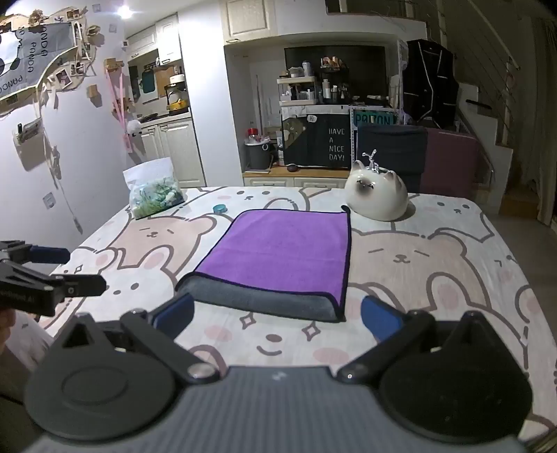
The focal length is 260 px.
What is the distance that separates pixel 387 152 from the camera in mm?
1218

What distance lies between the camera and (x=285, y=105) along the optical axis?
2.094 meters

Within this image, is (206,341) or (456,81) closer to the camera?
(206,341)

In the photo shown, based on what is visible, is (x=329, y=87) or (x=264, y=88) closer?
(x=329, y=87)

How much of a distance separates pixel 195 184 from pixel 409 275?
264.8cm

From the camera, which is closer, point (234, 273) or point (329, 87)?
point (234, 273)

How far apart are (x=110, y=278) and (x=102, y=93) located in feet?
3.263

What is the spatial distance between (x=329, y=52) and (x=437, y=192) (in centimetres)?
161.8

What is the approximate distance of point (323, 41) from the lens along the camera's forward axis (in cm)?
187.2

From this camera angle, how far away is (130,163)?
46.85 inches

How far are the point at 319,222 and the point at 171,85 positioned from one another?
248.1 cm

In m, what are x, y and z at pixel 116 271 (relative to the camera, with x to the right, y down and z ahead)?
(-0.392, 0.082, 0.535)

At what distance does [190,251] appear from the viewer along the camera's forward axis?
0.579 metres

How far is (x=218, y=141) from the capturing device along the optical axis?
2.333m

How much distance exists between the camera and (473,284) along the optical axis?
0.388 m

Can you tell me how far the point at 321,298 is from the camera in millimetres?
405

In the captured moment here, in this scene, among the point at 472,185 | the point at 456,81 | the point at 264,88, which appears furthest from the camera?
the point at 264,88

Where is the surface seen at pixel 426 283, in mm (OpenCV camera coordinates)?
(273, 85, 417)

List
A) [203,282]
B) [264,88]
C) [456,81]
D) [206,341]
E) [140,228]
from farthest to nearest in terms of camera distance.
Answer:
[264,88] → [456,81] → [140,228] → [203,282] → [206,341]

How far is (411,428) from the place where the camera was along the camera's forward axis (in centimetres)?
3.5

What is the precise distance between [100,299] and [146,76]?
3296mm

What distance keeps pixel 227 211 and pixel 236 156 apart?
1.827 metres

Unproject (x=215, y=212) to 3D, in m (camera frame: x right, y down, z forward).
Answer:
(-0.182, -0.072, 0.730)
